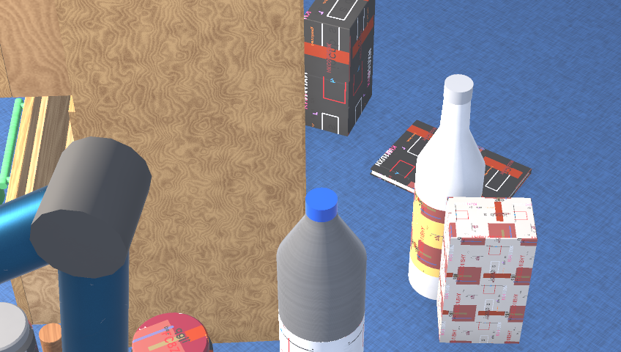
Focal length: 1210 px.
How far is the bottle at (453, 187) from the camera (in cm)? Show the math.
Real size: about 7.3 cm
Endpoints: (415, 183), (482, 190)
Size in the image = sqrt((482 - 415)^2 + (190 - 183)^2) = 67 px
Depth = focal length * real size / size in the image = 1210 * 7.3 / 67 = 131.8 cm
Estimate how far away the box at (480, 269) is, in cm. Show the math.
Real size: about 10.1 cm
Endpoints: (440, 265), (531, 274)
Size in the image = sqrt((531 - 440)^2 + (274 - 265)^2) = 91 px
Depth = focal length * real size / size in the image = 1210 * 10.1 / 91 = 134.3 cm
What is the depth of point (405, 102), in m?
1.701
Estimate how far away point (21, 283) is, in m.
1.339
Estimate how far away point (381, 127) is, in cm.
166.2
